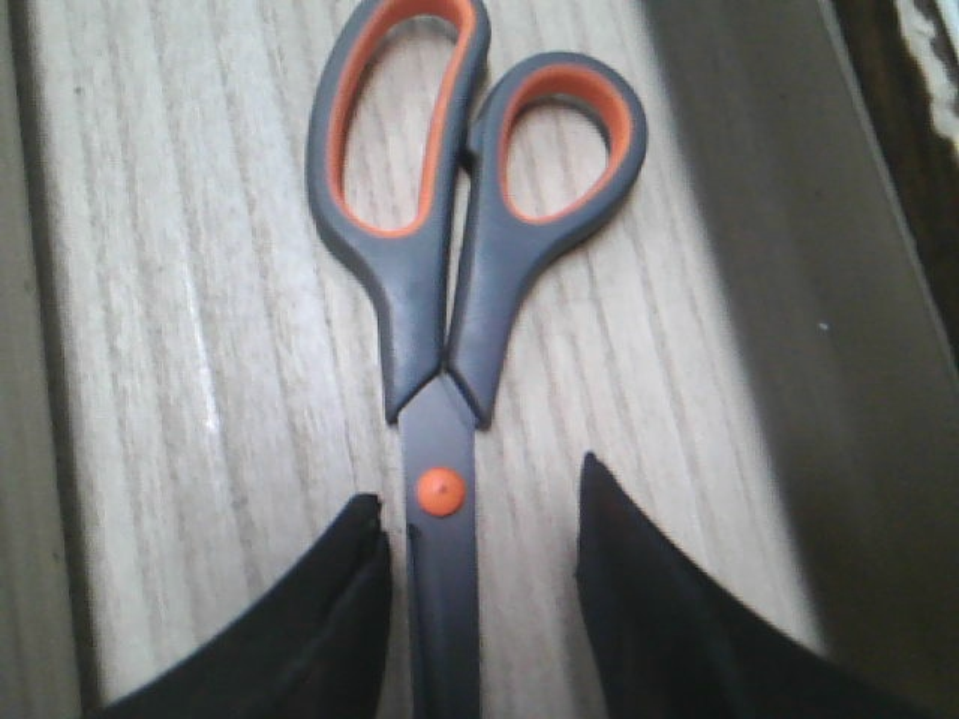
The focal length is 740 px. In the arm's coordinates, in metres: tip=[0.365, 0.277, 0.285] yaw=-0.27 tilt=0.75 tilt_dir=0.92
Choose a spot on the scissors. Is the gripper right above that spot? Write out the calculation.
Scissors: at (441, 378)
Going straight down, the gripper lands at: (429, 557)
Gap right in the image ≈ 0.001 m
Gap up in the image ≈ 0.038 m
Image right, in the arm's axes = (cos(yaw), sin(yaw)) = (cos(-0.27), sin(-0.27)) = (0.964, -0.267)
Image up, in the arm's axes = (-sin(yaw), cos(yaw)) = (0.267, 0.964)
Move = gap right · image right + gap up · image up = 0.001 · (0.964, -0.267) + 0.038 · (0.267, 0.964) = (0.011, 0.036) m
New position = tip + move = (0.365, 0.277) + (0.011, 0.036) = (0.376, 0.313) m
Length of the move = √(0.011² + 0.036²) = 0.038 m
Lined up (within 0.02 m)? 0.038 ≥ 0.02, so no
